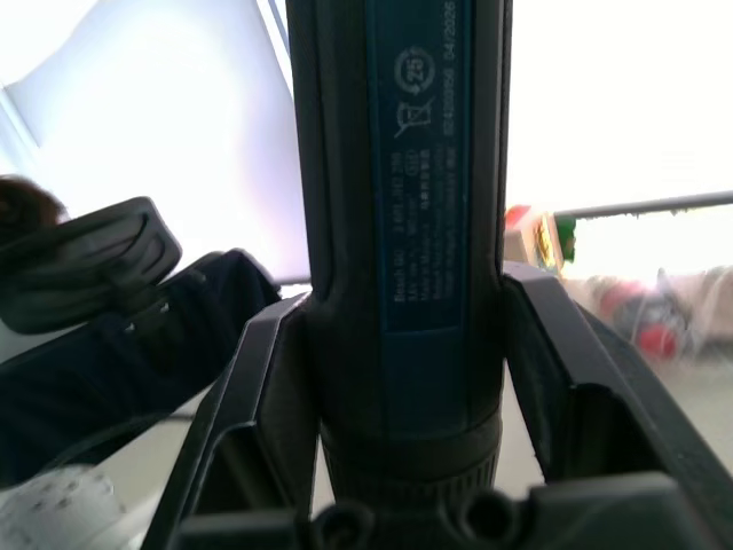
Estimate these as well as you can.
[request] Give me the range from the camera to the spot at pixel (329, 364).
[a] 1.6 in
[b] 6.1 in
[c] 3.2 in
[reply] [c] 3.2 in
[request] What distance is the spot at pixel (497, 24) from the camera at?
[a] 1.5 in
[b] 0.9 in
[c] 2.5 in
[reply] [c] 2.5 in
[request] Judging from the image, how far is the spot at pixel (504, 150) from the spot at pixel (302, 62)?
[a] 4.1 in
[b] 2.8 in
[c] 1.9 in
[d] 1.3 in
[reply] [d] 1.3 in
[request] How far off is the spot at pixel (313, 110) from whoever took this picture?
[a] 1.6 in
[b] 2.6 in
[c] 1.0 in
[reply] [b] 2.6 in
[request] Tell me how far it is between the spot at pixel (329, 364) and the spot at pixel (497, 24).
[a] 2.4 in
[b] 1.3 in
[reply] [a] 2.4 in
[request] Under 2 in from the camera, the spot at pixel (417, 264)?
[a] No
[b] Yes
[reply] [a] No
[request] From this vantage point, how far off is the spot at pixel (302, 62)?
[a] 2.6 in
[b] 0.8 in
[c] 1.4 in
[reply] [a] 2.6 in
[request] Find the depth of the spot at pixel (386, 210).
[a] 2.6 in
[b] 1.3 in
[c] 5.3 in
[reply] [a] 2.6 in
